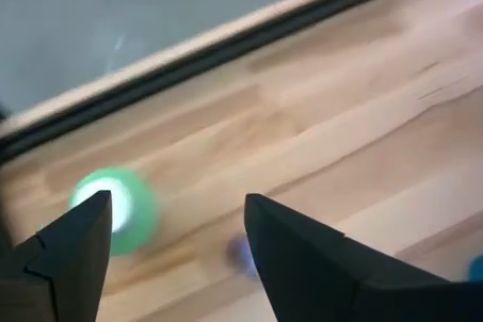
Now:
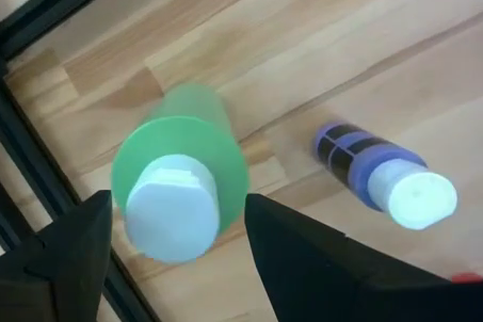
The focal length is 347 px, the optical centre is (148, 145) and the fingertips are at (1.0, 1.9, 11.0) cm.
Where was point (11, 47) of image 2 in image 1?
[5, 153]
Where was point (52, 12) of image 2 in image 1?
[43, 134]
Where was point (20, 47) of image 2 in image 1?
[12, 155]
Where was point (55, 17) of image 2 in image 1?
[44, 137]
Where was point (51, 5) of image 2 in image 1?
[44, 129]
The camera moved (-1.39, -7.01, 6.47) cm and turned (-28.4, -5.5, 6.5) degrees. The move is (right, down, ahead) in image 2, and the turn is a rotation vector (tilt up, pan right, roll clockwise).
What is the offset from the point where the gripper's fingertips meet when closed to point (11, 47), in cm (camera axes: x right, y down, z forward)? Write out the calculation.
Same point in image 1: (5, 153)
Lens distortion: small
With the camera's turn undone = (5, 153) rotated by (28.4, 5.5, -6.5) degrees = (22, -12)
Parallax in y = -12 - 47 = -59 px
Pixels from centre = -12 - 145 = -157 px
Depth = (focal length * move down - pixels from centre * move ahead) / parallax = (347 * (-7.01) - (-157) * 6.47) / (-59) = (-2432.47 - (-1015.79)) / (-59) = -1416.68 / (-59) = 24.0 cm
Right of the camera = (x - centre x) * depth / focal length = (11 - 148) * 24.0 / 347 = -9.5 cm
Down from the camera = (y - centre y) * depth / focal length = (47 - 145) * 24.0 / 347 = -6.8 cm
Offset = (right, down, depth) - fingertips = (-9.5, -6.8, 24.0) - (1.0, 1.9, 11.0) = (-10.5, -8.7, 13.0) cm
Between the fingers? no
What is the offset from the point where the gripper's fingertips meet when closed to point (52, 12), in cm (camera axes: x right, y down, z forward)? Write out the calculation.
Same point in image 1: (43, 134)
Lens distortion: small
With the camera's turn undone = (43, 134) rotated by (28.4, 5.5, -6.5) degrees = (55, -41)
Parallax in y = -41 - 12 = -53 px
Pixels from centre = -41 - 145 = -186 px
Depth = (focal length * move down - pixels from centre * move ahead) / parallax = (347 * (-7.01) - (-186) * 6.47) / (-53) = (-2432.47 - (-1203.42)) / (-53) = -1229.05 / (-53) = 23.2 cm
Right of the camera = (x - centre x) * depth / focal length = (52 - 148) * 23.2 / 347 = -6.4 cm
Down from the camera = (y - centre y) * depth / focal length = (12 - 145) * 23.2 / 347 = -8.9 cm
Offset = (right, down, depth) - fingertips = (-6.4, -8.9, 23.2) - (1.0, 1.9, 11.0) = (-7.4, -10.8, 12.2) cm
Between the fingers? no
